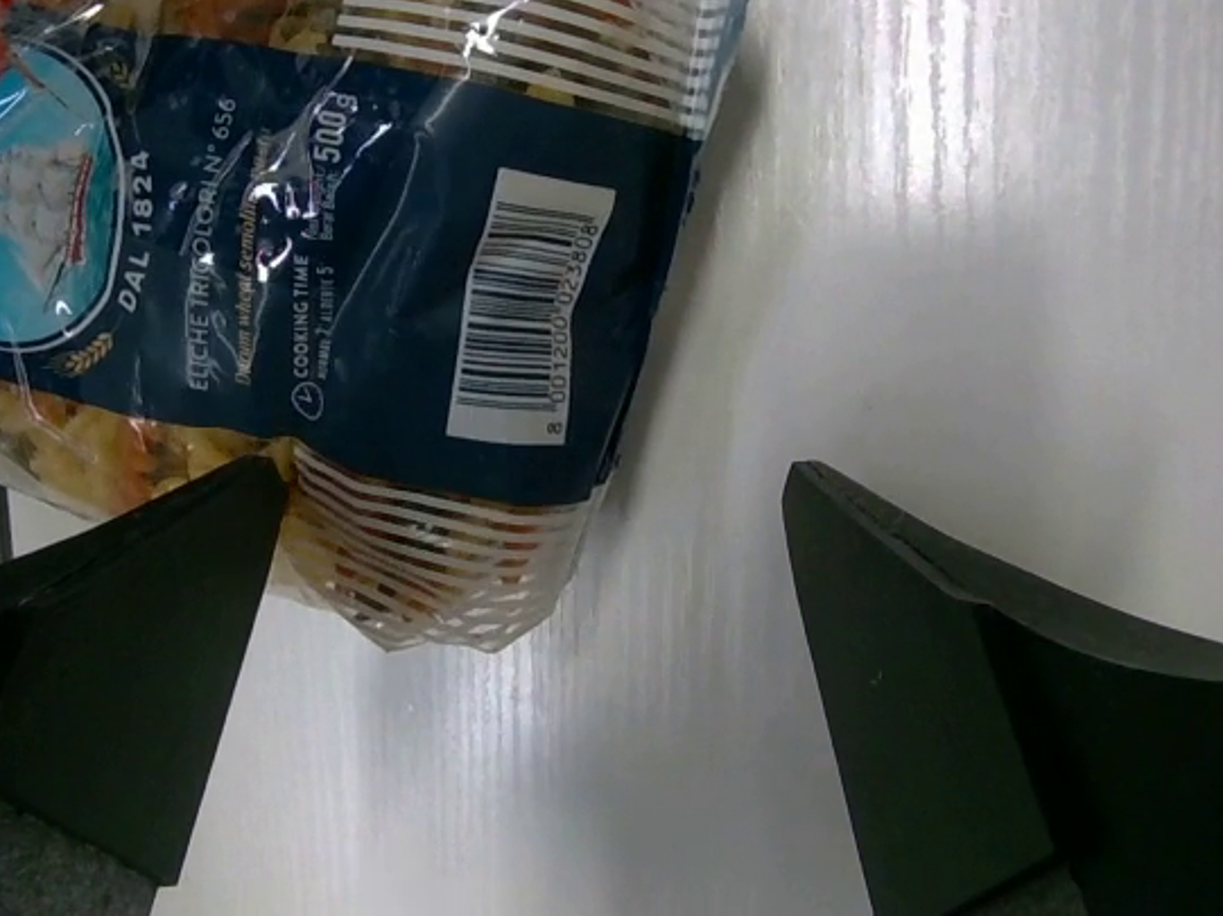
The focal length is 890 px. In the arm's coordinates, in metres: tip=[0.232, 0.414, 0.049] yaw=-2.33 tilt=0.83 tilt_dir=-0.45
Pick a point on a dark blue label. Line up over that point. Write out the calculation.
Dark blue label: at (394, 270)
Going straight down, the gripper lands at: (527, 480)
Offset right in the picture: about -0.010 m
Offset up in the picture: about 0.035 m
Picture right, in the arm's axes = (cos(yaw), sin(yaw)) = (cos(-2.33), sin(-2.33)) = (-0.688, -0.725)
Picture up, in the arm's axes = (-sin(yaw), cos(yaw)) = (0.725, -0.688)
Move = offset right * picture right + offset up * picture up = -0.010 * (-0.688, -0.725) + 0.035 * (0.725, -0.688) = (0.032, -0.017) m
Goal = tip + move = (0.232, 0.414) + (0.032, -0.017) = (0.264, 0.397) m
Distance to move = sqrt(0.032^2 + (-0.017)^2) = 0.036 m
Lined up already (within 0.02 m)? 0.036 >= 0.02, so no
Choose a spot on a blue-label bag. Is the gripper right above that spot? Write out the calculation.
Blue-label bag: at (283, 145)
Going straight down, the gripper lands at: (527, 480)
Offset right in the picture: about -0.026 m
Offset up in the picture: about 0.052 m
Picture right, in the arm's axes = (cos(yaw), sin(yaw)) = (cos(-2.33), sin(-2.33)) = (-0.688, -0.725)
Picture up, in the arm's axes = (-sin(yaw), cos(yaw)) = (0.725, -0.688)
Move = offset right * picture right + offset up * picture up = -0.026 * (-0.688, -0.725) + 0.052 * (0.725, -0.688) = (0.056, -0.017) m
Goal = tip + move = (0.232, 0.414) + (0.056, -0.017) = (0.288, 0.397) m
Distance to move = sqrt(0.056^2 + (-0.017)^2) = 0.059 m
Lined up (within 0.02 m)? 0.059 >= 0.02, so no
